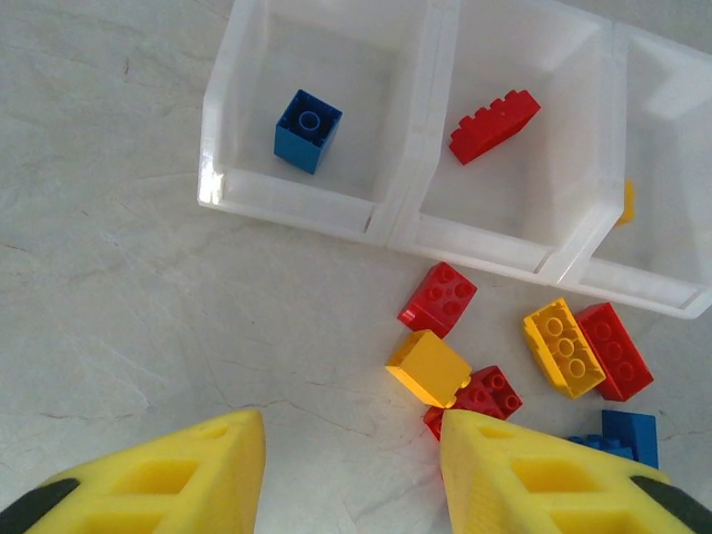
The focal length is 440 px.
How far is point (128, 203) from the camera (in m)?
0.28
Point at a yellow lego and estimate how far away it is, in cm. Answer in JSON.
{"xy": [426, 366], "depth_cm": 27.0}
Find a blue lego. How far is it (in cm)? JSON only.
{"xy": [307, 125], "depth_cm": 28.5}
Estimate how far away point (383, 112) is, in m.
0.33
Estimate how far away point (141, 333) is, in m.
0.27
